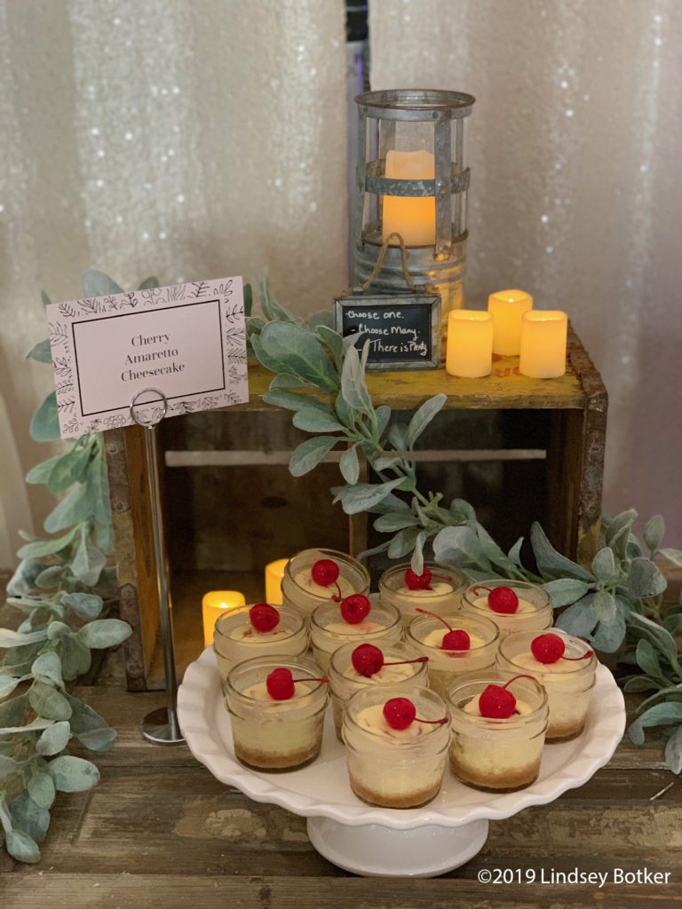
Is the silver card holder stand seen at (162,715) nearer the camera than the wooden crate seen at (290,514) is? Yes.
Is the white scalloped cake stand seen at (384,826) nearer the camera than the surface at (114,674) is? Yes.
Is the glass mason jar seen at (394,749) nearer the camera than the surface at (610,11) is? Yes.
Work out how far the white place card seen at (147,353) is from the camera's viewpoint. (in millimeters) 1268 mm.
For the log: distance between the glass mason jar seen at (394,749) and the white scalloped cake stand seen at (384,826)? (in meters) 0.085 m.
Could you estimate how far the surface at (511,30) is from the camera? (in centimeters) 156.8 cm.
